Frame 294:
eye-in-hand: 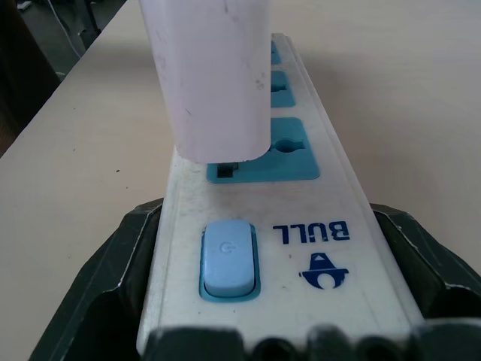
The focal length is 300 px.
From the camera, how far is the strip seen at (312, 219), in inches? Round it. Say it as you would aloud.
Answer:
Three inches.
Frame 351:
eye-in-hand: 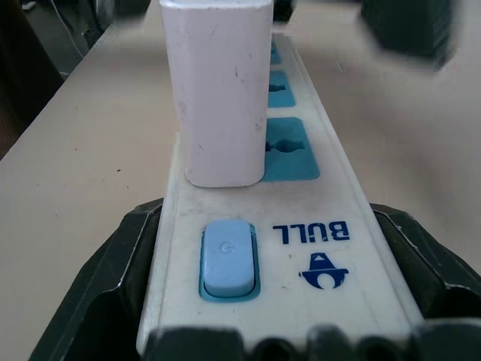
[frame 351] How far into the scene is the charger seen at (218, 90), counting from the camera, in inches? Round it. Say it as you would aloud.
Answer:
Three inches.
